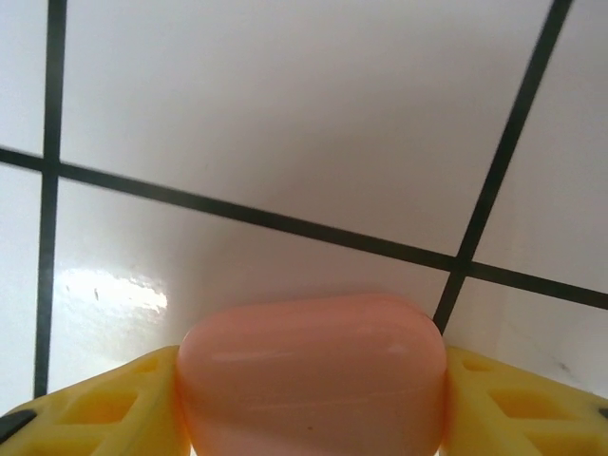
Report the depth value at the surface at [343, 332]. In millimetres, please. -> The camera is 76 millimetres from the surface at [343, 332].
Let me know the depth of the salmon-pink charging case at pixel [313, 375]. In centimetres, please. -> 7.5 centimetres.
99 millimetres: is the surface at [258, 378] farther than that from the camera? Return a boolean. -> False
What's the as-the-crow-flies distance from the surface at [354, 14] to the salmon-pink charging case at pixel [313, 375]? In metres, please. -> Somewhere around 0.073 metres.
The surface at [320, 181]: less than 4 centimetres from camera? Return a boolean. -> False
